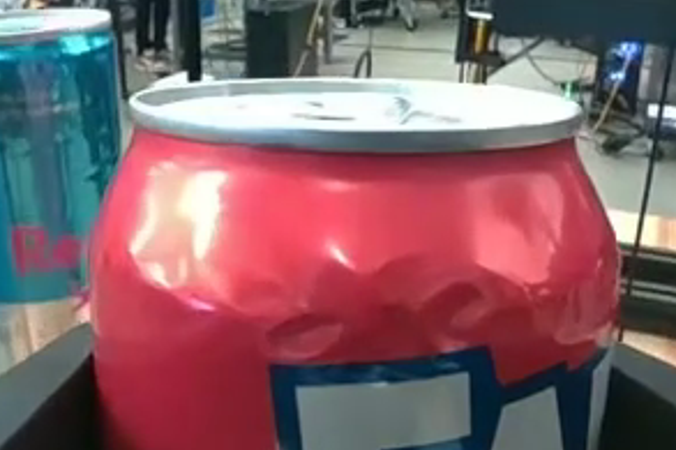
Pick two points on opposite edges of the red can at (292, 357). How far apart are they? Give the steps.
True size ≈ 5.6 cm
Edge pixels: (95, 357), (610, 357)
Size in pixels = 610 - 95 = 515 px
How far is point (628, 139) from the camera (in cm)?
336.7
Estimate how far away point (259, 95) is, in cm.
8.8
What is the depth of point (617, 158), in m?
3.232
